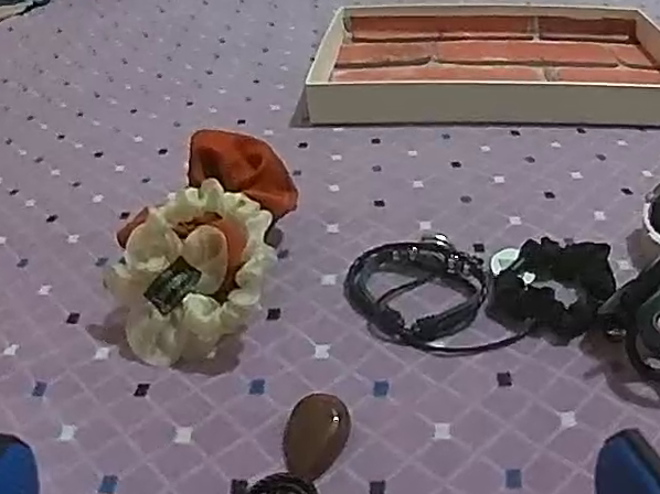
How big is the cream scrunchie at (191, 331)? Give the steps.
Physical size ≈ 9.1 cm
Edge pixels: (137, 354), (242, 196)
Size in the image = √((242 − 137)² + (354 − 196)²) = 190 px
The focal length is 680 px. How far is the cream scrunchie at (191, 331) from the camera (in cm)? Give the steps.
Distance from the camera = focal length × physical size ÷ size in the image = 680 × 9.1 ÷ 190 = 32.6 cm
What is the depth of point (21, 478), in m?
0.103
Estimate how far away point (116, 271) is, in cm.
31.4
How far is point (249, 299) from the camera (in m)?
0.289
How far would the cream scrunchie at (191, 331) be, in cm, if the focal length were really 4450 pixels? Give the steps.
Distance from the camera = focal length × physical size ÷ size in the image = 4450 × 9.1 ÷ 190 = 213.1 cm
